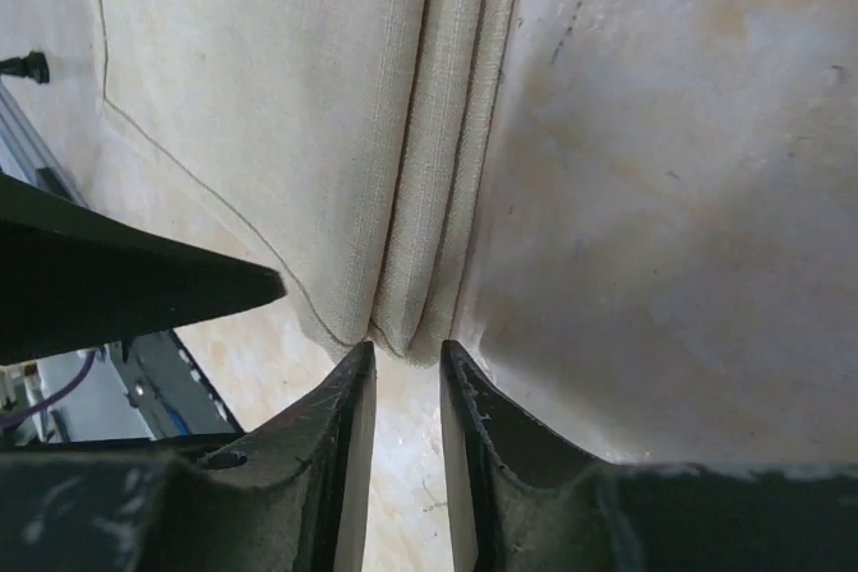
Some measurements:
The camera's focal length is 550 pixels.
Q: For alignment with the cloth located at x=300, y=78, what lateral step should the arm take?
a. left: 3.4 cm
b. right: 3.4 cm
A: a.
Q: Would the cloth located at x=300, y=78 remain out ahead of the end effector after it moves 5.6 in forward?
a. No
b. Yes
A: a.
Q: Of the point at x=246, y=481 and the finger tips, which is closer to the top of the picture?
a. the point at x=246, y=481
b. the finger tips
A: b.
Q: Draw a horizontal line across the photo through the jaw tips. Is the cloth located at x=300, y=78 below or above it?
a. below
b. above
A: b.
